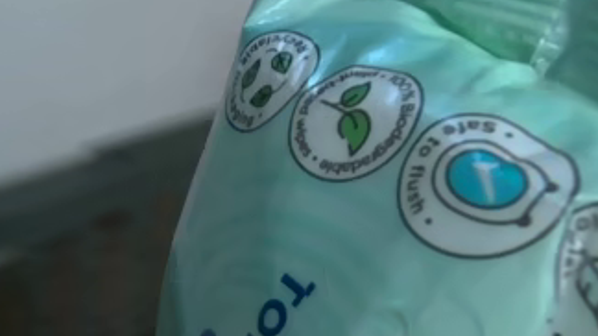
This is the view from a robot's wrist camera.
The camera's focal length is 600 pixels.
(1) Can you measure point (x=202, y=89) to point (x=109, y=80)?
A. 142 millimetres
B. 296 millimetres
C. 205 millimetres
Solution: A
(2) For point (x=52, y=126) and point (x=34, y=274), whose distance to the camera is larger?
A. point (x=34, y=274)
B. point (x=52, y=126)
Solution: B
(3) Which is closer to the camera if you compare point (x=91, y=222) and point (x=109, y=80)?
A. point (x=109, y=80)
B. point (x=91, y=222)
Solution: B
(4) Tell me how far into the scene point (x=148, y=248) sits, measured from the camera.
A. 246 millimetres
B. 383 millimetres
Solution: B
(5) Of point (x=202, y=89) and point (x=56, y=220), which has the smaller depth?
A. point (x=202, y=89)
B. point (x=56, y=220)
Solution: B
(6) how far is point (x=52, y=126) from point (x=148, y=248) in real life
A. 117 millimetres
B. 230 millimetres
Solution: B
